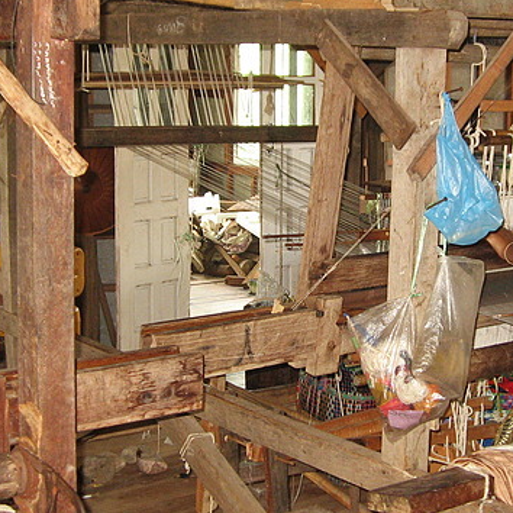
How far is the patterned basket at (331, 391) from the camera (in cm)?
518.0
